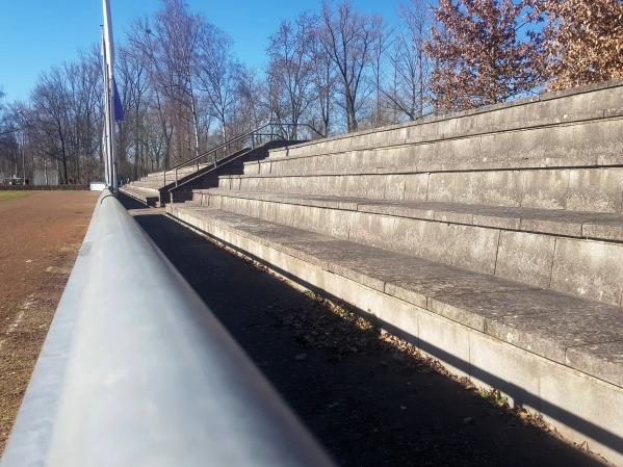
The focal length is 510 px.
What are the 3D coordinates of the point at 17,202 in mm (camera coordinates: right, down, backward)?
(-19637, -2082, -34364)

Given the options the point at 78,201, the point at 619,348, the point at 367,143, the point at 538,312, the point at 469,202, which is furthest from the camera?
the point at 78,201

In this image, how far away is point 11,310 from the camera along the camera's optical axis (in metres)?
5.62

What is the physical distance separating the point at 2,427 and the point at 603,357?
3.14 m

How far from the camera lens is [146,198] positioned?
77.1ft

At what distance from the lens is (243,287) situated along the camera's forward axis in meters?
6.35

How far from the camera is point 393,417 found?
2.88 m

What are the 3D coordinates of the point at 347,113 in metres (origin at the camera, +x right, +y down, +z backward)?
(2.69, -8.83, -38.00)

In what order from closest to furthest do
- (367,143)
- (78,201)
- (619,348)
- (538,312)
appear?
(619,348) < (538,312) < (367,143) < (78,201)

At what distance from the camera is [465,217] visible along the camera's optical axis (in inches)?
161

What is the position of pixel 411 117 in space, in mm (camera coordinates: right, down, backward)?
(5750, -6708, -29635)

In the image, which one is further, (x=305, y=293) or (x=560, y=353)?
(x=305, y=293)

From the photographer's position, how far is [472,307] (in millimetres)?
3003

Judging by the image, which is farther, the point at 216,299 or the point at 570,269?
the point at 216,299

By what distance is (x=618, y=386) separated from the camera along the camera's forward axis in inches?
82.5

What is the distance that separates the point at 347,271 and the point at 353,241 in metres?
1.71

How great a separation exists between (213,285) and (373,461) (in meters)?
4.34

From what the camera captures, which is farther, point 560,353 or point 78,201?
point 78,201

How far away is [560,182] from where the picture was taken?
4.31 metres

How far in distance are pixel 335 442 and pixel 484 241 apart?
6.78 ft

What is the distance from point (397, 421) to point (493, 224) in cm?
169

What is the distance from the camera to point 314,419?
9.53ft

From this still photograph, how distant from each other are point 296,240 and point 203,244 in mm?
4286
